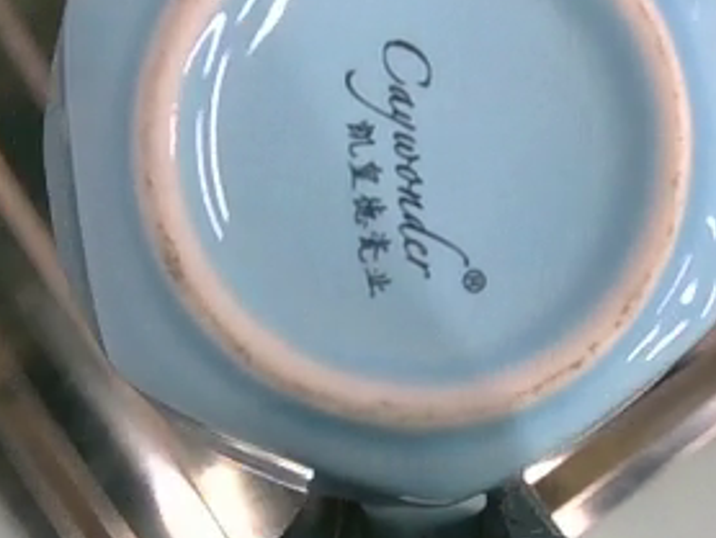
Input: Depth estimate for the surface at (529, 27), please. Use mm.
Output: The distance between the lens and the surface at (529, 27) is 89 millimetres.
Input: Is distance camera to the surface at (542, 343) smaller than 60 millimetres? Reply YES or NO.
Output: NO
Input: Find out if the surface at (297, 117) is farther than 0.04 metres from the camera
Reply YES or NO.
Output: YES
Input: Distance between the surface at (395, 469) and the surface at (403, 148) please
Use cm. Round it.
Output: Taking depth into account, the surface at (395, 469) and the surface at (403, 148) are 3 centimetres apart.
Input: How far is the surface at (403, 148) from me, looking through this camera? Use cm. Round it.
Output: In camera coordinates, the surface at (403, 148) has a depth of 9 centimetres.
